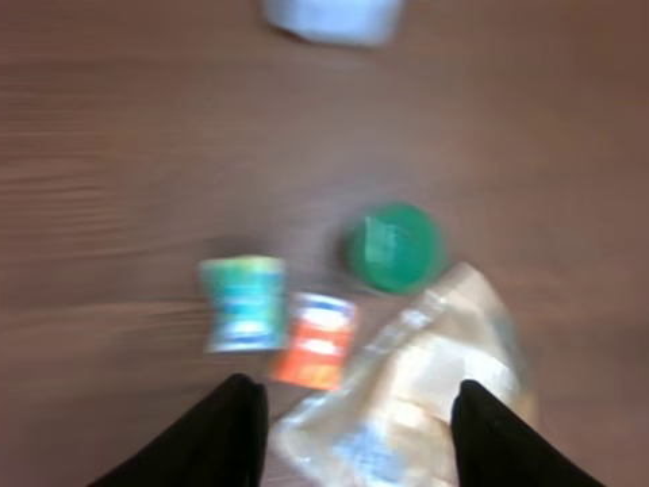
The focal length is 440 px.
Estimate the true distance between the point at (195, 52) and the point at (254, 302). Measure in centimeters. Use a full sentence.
The point at (195, 52) and the point at (254, 302) are 23.3 centimetres apart.
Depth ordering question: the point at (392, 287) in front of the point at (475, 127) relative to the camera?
yes
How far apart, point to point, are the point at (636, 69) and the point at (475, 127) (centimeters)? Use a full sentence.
Going straight from the point at (636, 69) to the point at (475, 127) covers 20.8 centimetres.
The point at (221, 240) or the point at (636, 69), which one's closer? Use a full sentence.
Of the point at (636, 69) and the point at (221, 240), the lower depth value goes to the point at (221, 240).
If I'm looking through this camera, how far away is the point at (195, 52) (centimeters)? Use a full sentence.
The estimated depth of the point at (195, 52) from the camera is 40.3 centimetres.
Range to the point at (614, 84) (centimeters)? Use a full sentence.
The point at (614, 84) appears at a camera distance of 44.8 centimetres.
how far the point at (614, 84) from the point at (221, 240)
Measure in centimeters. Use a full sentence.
A string stretched from the point at (614, 84) to the point at (221, 240) would measure 43.9 centimetres.
